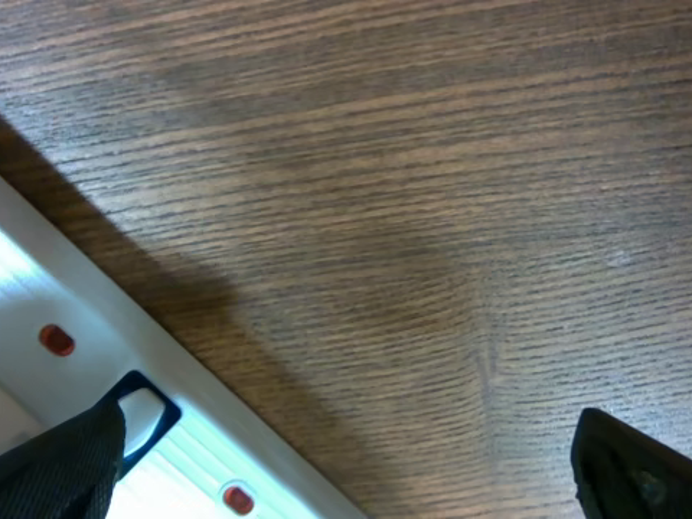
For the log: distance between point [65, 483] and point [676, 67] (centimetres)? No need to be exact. 15 cm
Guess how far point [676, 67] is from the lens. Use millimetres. 111 mm
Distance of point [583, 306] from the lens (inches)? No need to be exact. 5 in
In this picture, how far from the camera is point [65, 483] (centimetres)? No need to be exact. 8 cm
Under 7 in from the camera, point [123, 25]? yes
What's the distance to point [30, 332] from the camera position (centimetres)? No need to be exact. 10 cm
